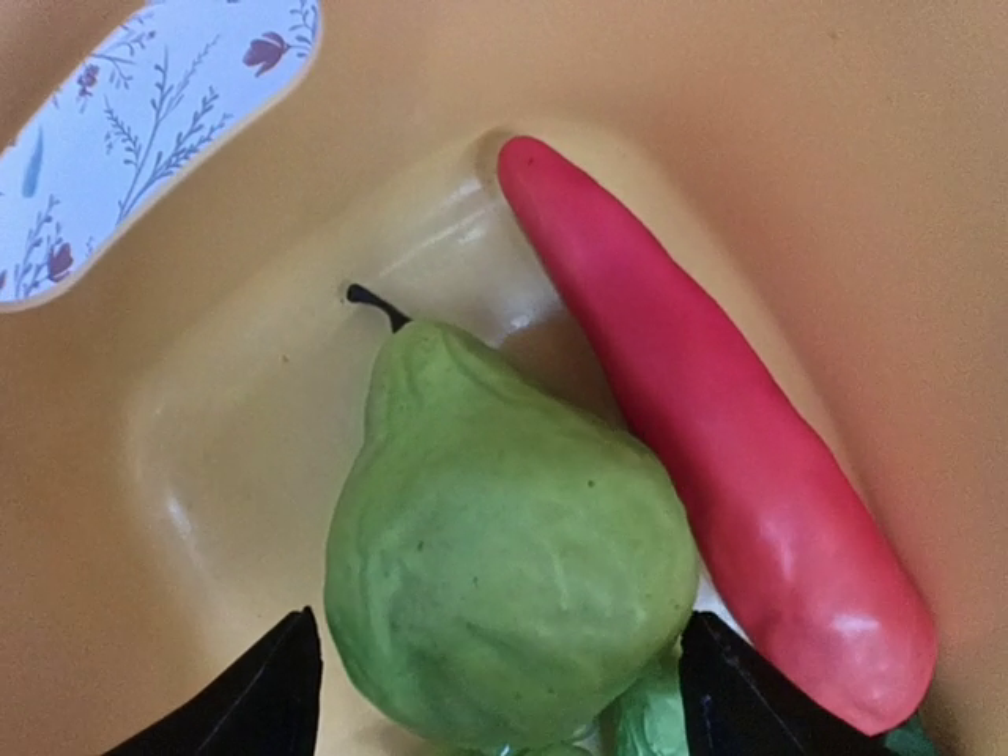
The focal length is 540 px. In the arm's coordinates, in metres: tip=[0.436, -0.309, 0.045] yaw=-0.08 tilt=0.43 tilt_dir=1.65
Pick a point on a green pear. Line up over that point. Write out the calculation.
Green pear: at (504, 583)
Going straight down, the gripper lands at: (500, 643)
Gap right in the picture ≈ 0.002 m
Gap up in the picture ≈ 0.022 m
Picture right, in the arm's axes = (cos(yaw), sin(yaw)) = (cos(-0.08), sin(-0.08)) = (0.997, -0.080)
Picture up, in the arm's axes = (-sin(yaw), cos(yaw)) = (0.080, 0.997)
Move = gap right * picture right + gap up * picture up = 0.002 * (0.997, -0.080) + 0.022 * (0.080, 0.997) = (0.004, 0.022) m
Target = tip + move = (0.436, -0.309) + (0.004, 0.022) = (0.440, -0.287) m
Length of the move = sqrt(0.004^2 + 0.022^2) = 0.022 m
Already lined up (within 0.02 m)? 0.022 >= 0.02, so no
